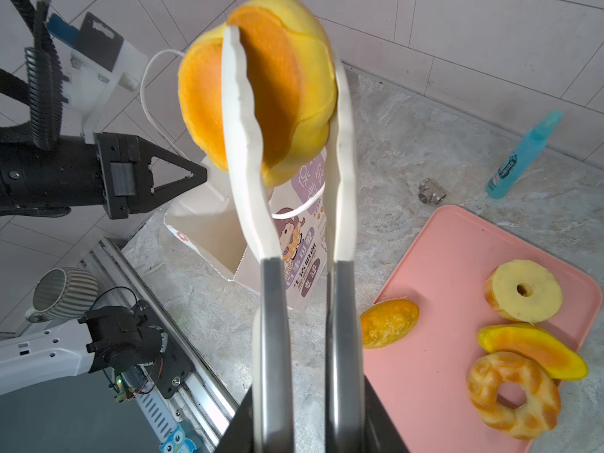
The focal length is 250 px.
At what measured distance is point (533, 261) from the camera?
0.412 metres

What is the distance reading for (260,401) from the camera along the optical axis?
6.2 cm

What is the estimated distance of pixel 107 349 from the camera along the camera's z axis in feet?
1.241

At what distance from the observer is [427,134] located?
55.8 cm

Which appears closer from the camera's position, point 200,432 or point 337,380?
point 337,380

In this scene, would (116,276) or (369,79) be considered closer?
(116,276)

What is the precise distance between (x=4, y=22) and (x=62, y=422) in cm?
65.0

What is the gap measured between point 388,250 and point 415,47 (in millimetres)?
412

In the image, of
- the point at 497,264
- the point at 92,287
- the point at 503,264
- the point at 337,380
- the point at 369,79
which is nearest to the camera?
the point at 337,380

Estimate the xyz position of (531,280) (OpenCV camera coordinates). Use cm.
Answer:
(34.3, 7.6, 36.4)

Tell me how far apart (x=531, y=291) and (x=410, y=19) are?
51.6 centimetres

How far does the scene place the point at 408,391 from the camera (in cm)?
38.2

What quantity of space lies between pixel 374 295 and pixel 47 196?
17.26 inches

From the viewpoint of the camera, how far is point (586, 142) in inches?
18.05

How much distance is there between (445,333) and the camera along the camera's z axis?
0.402m

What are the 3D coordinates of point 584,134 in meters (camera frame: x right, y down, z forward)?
(0.505, -0.152, 0.453)

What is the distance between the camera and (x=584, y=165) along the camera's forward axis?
46.1 cm

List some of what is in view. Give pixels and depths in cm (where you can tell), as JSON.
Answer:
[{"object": "orange wedge", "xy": [529, 351], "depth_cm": 33.8}, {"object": "pale ring", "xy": [523, 290]}, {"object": "blue bottle", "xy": [521, 164], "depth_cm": 39.2}, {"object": "striped cup", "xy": [63, 291], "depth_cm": 51.9}, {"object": "braided ring", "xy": [514, 393]}, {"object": "oval bun", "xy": [390, 321], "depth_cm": 38.3}]
